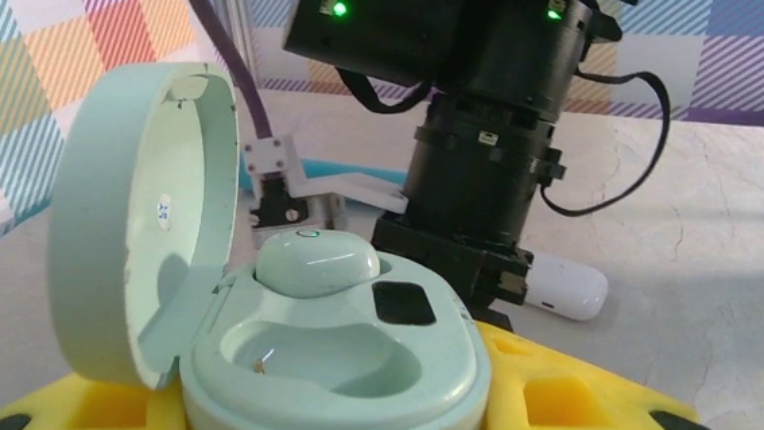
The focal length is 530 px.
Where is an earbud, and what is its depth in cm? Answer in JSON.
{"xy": [303, 264], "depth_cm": 7.9}
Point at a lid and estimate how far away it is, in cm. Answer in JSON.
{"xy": [117, 271], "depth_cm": 4.7}
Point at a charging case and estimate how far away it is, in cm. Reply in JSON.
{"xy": [363, 379], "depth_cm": 6.1}
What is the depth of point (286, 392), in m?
0.053
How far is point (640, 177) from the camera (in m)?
0.470
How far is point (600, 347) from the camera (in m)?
0.333
